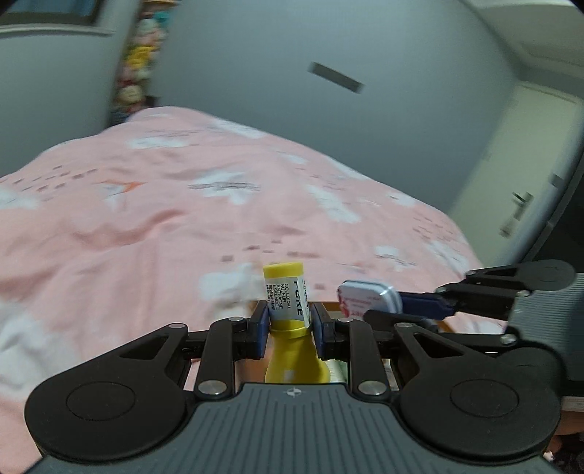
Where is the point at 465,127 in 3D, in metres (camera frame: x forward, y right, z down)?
(2.048, 1.636, -1.105)

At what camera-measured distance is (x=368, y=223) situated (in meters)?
0.912

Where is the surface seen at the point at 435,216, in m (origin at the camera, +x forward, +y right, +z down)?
(1.194, 0.691, -0.135)

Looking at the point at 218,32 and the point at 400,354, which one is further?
the point at 218,32

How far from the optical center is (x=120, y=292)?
0.305 m

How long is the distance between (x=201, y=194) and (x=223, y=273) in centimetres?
28.9

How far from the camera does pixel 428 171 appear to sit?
7.547 feet

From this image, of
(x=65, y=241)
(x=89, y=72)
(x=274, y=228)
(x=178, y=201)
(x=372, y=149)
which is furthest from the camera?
(x=372, y=149)

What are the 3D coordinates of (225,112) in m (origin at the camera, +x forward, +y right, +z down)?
(1.939, -0.536, -1.040)

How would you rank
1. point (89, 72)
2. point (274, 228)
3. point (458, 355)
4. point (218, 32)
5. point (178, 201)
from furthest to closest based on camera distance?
1. point (218, 32)
2. point (89, 72)
3. point (274, 228)
4. point (178, 201)
5. point (458, 355)

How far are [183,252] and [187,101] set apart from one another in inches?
77.15

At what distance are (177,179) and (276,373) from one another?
2.050 feet

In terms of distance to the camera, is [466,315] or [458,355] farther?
[466,315]

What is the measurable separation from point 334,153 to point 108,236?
2.086 m

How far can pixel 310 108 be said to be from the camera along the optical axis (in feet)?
6.484

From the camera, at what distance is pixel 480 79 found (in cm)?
175.7

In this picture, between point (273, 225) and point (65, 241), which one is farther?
point (273, 225)

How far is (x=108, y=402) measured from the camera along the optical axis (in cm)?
4.6

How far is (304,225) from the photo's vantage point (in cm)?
67.8

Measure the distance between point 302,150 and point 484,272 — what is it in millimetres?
1235

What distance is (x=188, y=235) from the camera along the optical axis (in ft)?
1.444

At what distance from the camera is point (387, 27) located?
1.578m

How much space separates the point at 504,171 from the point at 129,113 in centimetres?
326.0
